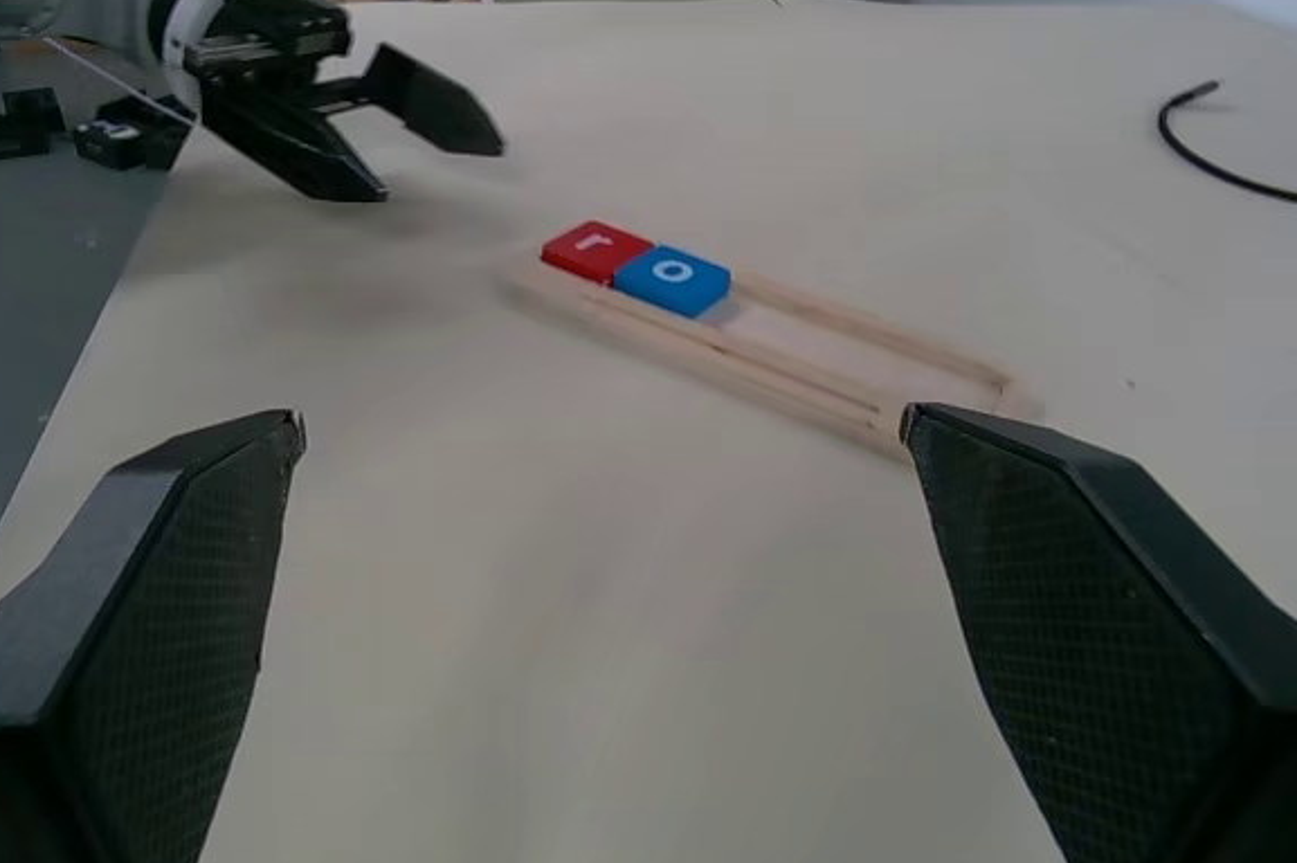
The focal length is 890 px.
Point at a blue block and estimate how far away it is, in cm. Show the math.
Position in the image: (670, 279)
Opposite edges: (629, 263), (722, 298)
Apparent size = √((722 − 629)² + (298 − 263)²) = 99 px
Real size ≈ 3.5 cm
Distance = focal length × real size / apparent size = 890 × 3.5 / 99 = 31.5 cm
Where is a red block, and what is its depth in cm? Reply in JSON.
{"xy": [594, 248], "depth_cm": 32.8}
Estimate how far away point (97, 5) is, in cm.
34.1
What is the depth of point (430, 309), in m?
0.311
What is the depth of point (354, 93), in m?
0.380
